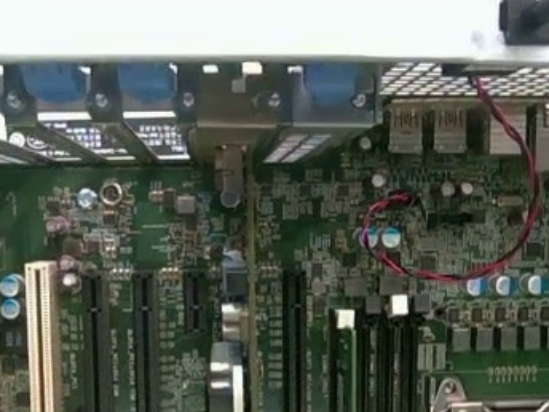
Which one is closer up, pixel 150,0 or pixel 415,388? Tell me briefly.
Answer:
Pixel 150,0, it seems.
Depth estimate for pixel 165,131, please. Tell me briefly.
Answer:
That's 17.8cm.
From where this photo was taken, how far away is pixel 383,130? Tell me briefly.
Answer:
25.9cm or so.
Report the depth value at pixel 479,278. Tell me briefly.
Answer:
Maybe 26.5cm.
Between pixel 383,130 and pixel 150,0, what's the distance? Tell me briefly.
Answer:
Just about 16.3cm.
Quick one: depth of pixel 11,296? Tell me briefly.
Answer:
Roughly 24.5cm from the viewpoint.
how far apart pixel 11,296 and pixel 415,388
Tell me briefly.
Answer:
That's roughly 17.1cm.
